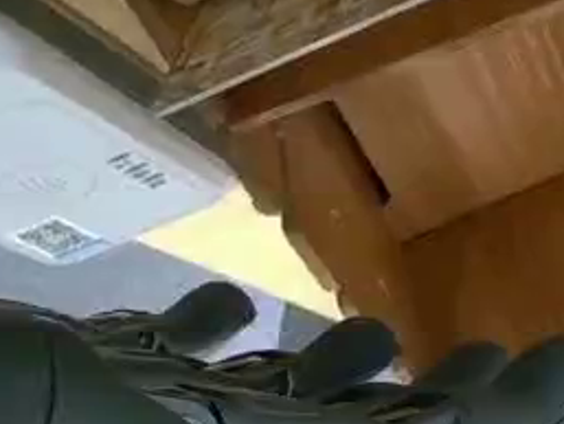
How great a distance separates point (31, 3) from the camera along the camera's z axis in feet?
0.842

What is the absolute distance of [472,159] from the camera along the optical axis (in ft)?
0.802

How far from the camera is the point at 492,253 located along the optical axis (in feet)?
0.816

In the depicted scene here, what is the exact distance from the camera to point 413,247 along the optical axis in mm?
264

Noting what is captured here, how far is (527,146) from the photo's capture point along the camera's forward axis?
0.240 meters

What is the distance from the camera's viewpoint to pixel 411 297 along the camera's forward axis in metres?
0.257

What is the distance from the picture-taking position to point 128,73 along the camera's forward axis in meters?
0.284

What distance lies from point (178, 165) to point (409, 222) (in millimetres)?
80

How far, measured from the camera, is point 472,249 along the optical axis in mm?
253

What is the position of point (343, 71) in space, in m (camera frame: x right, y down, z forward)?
(0.012, -0.027, 0.176)

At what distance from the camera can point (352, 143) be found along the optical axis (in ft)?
0.825

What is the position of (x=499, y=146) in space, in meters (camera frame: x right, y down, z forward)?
(0.056, -0.017, 0.241)

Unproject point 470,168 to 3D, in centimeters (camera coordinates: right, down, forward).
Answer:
(5.0, -1.2, 24.6)
